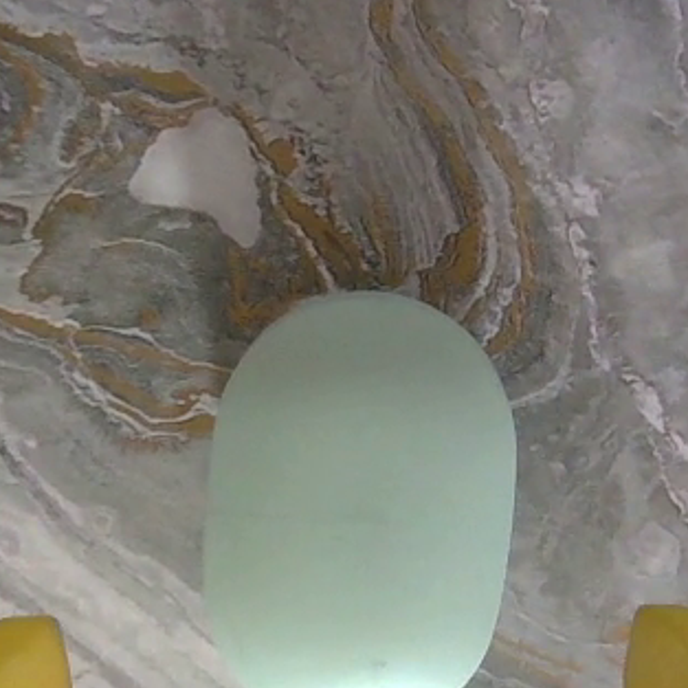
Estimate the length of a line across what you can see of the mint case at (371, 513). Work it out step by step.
Real size ≈ 4.0 cm
Endpoints: (208, 500), (510, 525)
Size in the image = √((510 - 208)² + (525 - 500)²) = 303 px
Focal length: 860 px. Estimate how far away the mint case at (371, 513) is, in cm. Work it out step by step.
Distance = focal length × real size / size in the image = 860 × 4.0 / 303 = 11.4 cm
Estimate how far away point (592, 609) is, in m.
0.136
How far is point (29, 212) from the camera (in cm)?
13.5
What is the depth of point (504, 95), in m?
0.128
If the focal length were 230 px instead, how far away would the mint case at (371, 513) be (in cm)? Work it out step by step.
Distance = focal length × real size / size in the image = 230 × 4.0 / 303 = 3.0 cm
